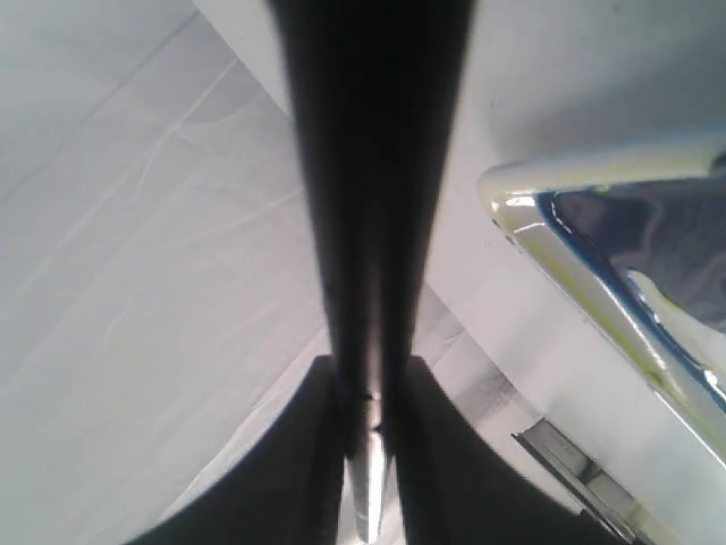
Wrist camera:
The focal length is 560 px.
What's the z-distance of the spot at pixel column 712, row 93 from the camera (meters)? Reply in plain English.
Seen from the camera, the spot at pixel column 712, row 93 lies at a depth of 0.086 meters.
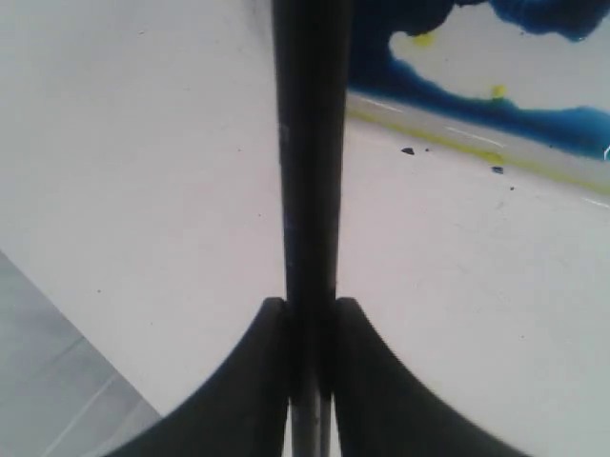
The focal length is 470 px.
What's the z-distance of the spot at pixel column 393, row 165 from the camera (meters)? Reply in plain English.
Seen from the camera, the spot at pixel column 393, row 165 lies at a depth of 0.211 meters.
